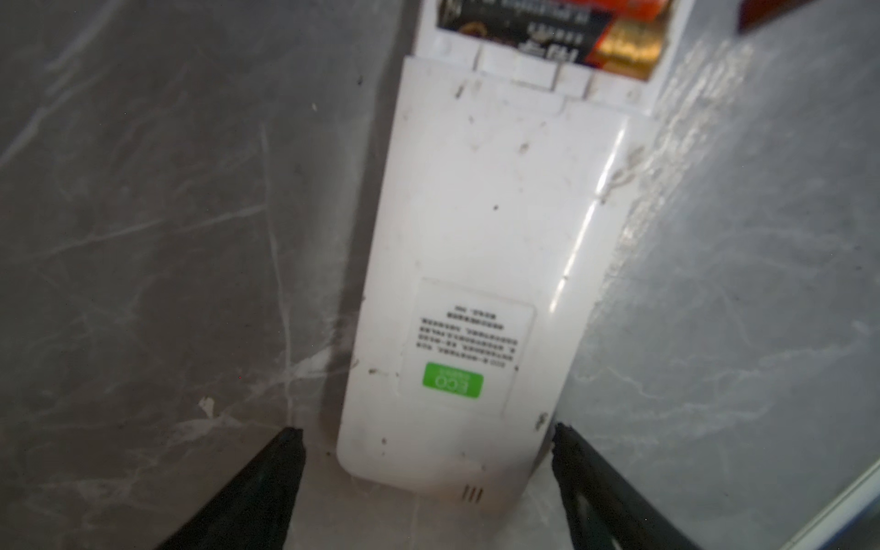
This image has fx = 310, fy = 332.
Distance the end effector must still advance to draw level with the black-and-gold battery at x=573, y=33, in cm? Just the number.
1.4

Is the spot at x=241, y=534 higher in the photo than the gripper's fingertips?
no

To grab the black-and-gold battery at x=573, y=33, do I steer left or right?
right

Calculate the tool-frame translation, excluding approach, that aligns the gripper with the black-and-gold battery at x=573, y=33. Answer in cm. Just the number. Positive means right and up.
[3.0, 10.0]

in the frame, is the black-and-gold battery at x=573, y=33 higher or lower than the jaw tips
higher

